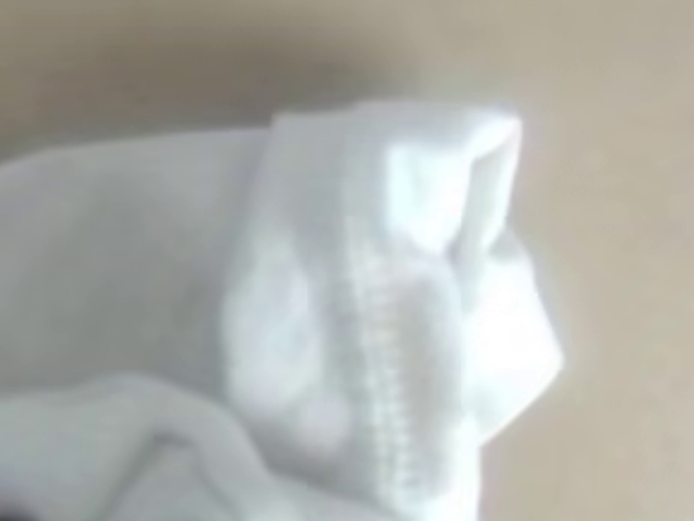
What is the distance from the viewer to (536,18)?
140 mm

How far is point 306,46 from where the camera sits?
0.485ft

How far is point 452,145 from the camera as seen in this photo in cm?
11.7

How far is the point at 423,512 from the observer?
107 mm

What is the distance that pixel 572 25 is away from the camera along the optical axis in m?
0.139

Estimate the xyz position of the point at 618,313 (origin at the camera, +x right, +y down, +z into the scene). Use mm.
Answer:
(48, 8, 138)

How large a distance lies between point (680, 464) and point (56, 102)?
13.8cm

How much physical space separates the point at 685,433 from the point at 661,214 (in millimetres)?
37

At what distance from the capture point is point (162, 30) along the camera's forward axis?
0.153 m

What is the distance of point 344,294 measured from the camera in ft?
0.359

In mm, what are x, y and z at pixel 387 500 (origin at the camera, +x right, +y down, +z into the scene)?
(6, 31, 105)

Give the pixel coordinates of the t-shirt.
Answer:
(3, 286)

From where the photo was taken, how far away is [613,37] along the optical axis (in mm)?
137

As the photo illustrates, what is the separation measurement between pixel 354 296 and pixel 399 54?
0.055 m
